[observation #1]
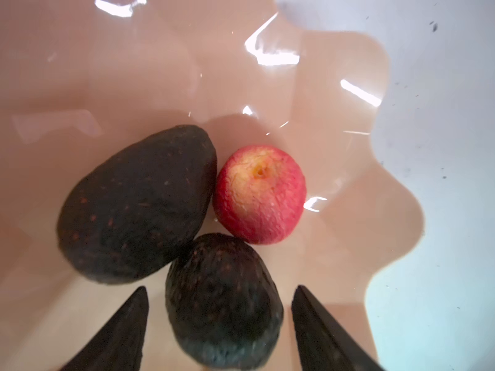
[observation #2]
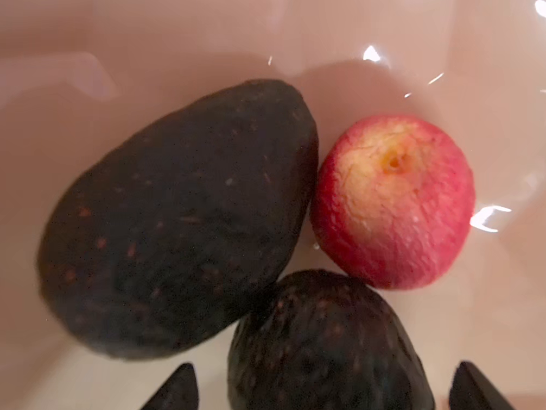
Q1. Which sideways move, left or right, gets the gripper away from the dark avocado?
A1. right

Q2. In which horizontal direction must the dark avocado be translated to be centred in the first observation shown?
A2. right

